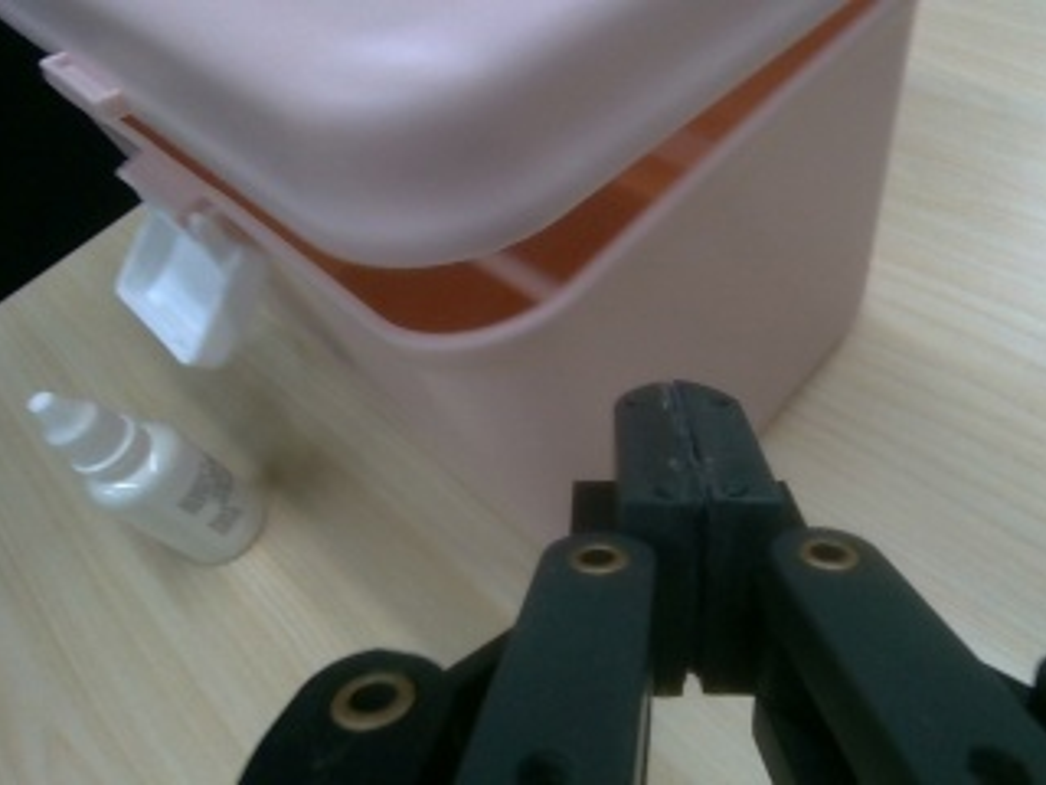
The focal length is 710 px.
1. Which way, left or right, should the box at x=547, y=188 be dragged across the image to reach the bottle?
left
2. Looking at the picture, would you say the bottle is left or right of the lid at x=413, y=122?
left
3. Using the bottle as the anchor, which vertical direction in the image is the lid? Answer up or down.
up
